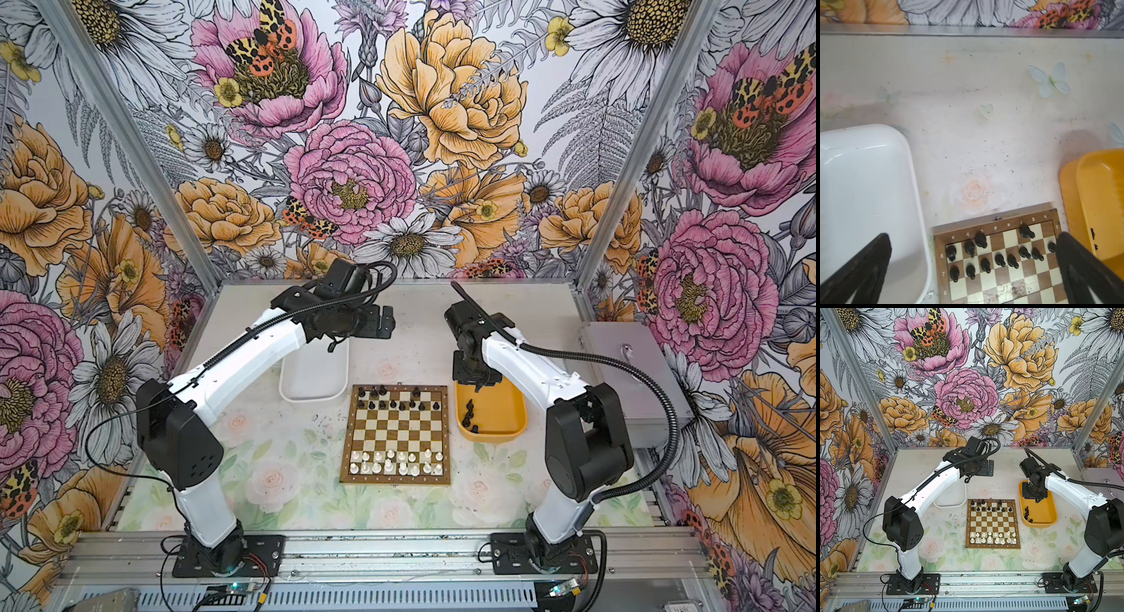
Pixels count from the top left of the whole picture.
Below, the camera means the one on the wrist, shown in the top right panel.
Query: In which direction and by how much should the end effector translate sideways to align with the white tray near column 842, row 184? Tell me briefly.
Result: Probably 216 millimetres left.
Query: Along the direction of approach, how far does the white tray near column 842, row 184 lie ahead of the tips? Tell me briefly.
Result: 168 millimetres along the approach axis.
